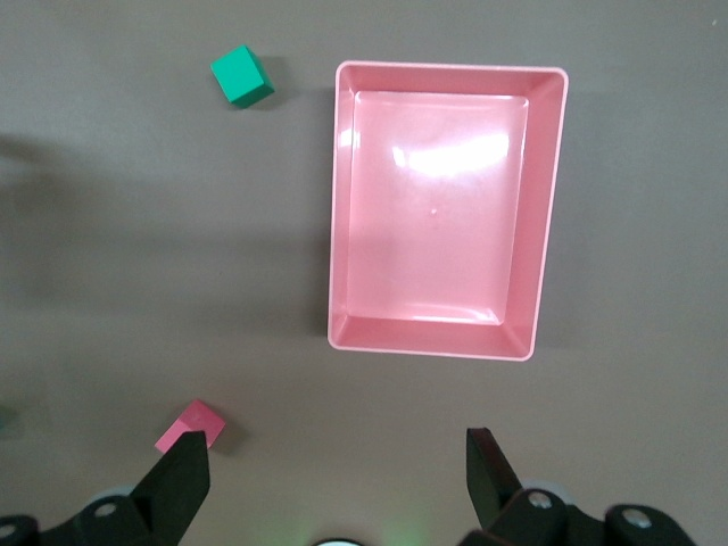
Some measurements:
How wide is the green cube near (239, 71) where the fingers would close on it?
5.4cm.
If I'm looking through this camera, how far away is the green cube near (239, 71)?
51.2cm.
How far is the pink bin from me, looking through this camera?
56.0cm.
